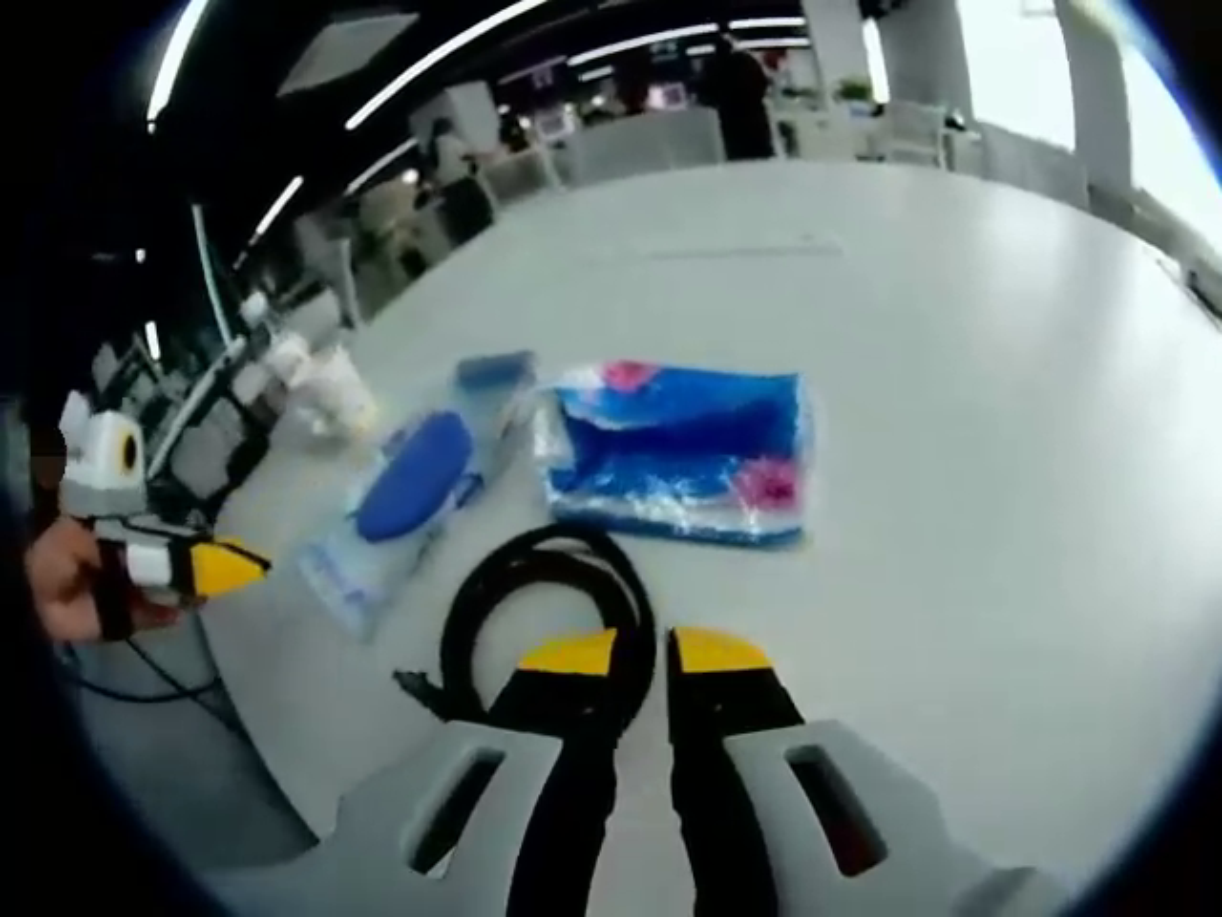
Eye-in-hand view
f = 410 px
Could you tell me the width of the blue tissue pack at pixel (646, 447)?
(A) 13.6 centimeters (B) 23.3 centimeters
(A)
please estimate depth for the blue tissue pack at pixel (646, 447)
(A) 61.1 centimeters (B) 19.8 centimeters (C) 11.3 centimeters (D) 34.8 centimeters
(B)
